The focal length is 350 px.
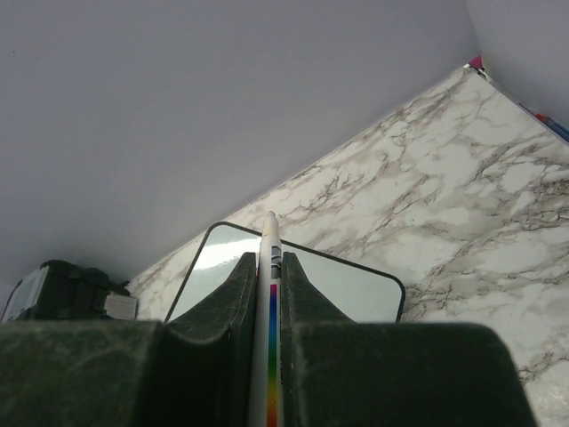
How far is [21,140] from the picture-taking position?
2.029 ft

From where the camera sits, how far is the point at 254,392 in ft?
0.301

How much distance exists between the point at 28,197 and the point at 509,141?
2.927 feet

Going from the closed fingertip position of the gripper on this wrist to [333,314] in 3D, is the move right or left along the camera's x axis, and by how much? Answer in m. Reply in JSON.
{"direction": "right", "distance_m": 0.018}

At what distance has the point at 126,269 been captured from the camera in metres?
0.924

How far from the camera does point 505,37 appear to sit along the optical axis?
54.3cm

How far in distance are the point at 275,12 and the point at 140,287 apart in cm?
72.3

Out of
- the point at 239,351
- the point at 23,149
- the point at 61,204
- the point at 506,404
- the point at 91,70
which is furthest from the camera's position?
the point at 61,204

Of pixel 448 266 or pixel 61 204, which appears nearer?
pixel 448 266

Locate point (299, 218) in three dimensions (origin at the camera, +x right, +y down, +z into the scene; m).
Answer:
(0.025, 0.006, 0.708)

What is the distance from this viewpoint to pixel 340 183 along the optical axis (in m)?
0.692

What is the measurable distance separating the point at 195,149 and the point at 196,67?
168 mm

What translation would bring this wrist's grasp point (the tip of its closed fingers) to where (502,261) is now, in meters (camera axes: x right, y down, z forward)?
(0.287, 0.041, 0.301)

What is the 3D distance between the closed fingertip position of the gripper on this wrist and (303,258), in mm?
304

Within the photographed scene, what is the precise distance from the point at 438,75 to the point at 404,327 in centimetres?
76.4

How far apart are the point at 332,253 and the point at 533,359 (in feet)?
1.031

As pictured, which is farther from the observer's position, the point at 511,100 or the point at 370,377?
the point at 511,100

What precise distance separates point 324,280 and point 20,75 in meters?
0.569

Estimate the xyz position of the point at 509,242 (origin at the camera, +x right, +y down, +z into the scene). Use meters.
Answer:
(0.295, 0.036, 0.457)

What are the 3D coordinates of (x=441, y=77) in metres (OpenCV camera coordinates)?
(0.306, -0.272, 0.685)

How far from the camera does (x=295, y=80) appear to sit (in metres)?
0.637

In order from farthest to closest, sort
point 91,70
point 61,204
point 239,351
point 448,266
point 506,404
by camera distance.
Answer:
point 61,204, point 91,70, point 448,266, point 239,351, point 506,404

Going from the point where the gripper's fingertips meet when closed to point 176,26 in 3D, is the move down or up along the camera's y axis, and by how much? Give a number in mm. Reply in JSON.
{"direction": "up", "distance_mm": 313}

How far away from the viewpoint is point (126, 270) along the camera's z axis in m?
0.927

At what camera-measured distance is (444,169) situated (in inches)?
22.52

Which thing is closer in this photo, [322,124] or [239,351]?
[239,351]

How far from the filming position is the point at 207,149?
707mm
